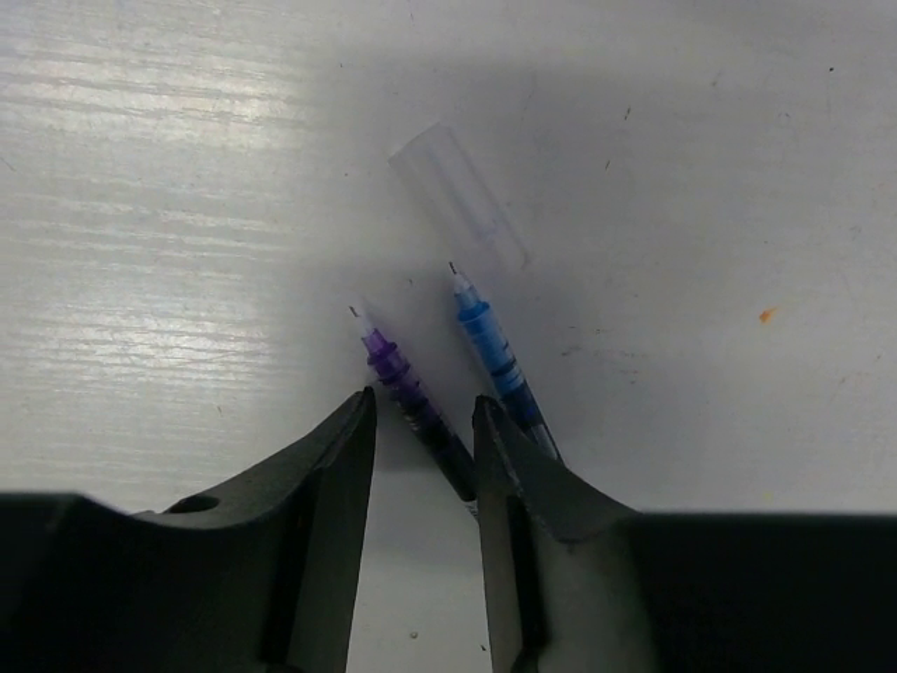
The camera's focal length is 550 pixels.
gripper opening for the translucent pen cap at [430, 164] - 1.5 cm
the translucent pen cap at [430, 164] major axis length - 3.9 cm
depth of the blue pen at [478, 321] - 14.2 cm
